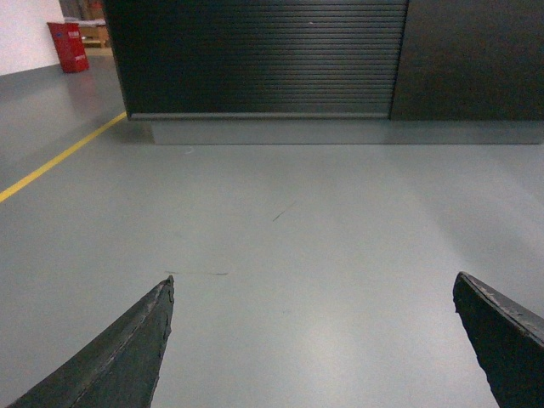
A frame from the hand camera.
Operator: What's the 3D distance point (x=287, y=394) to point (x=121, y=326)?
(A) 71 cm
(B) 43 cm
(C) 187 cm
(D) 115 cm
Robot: A
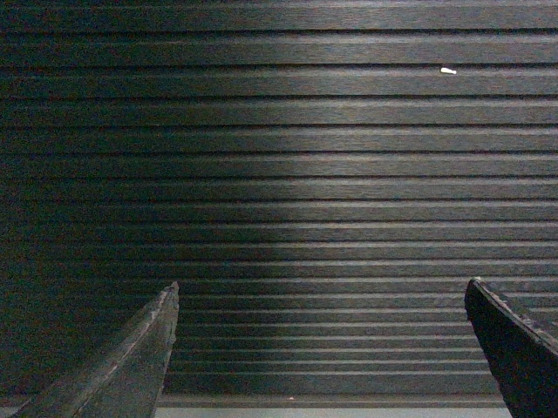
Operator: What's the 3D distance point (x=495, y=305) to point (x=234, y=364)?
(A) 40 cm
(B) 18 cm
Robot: A
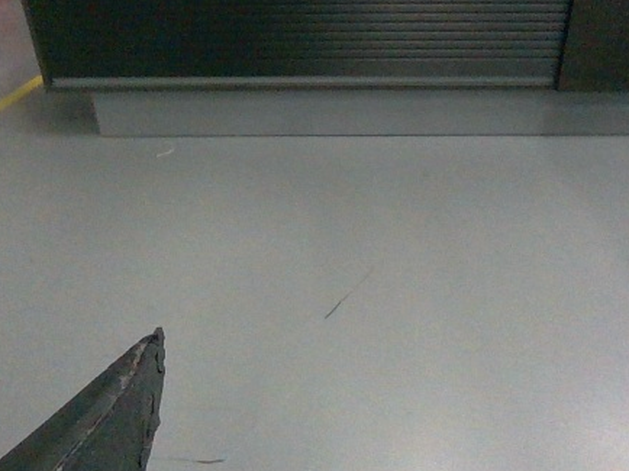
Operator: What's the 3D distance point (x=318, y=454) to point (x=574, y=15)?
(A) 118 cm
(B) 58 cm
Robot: A
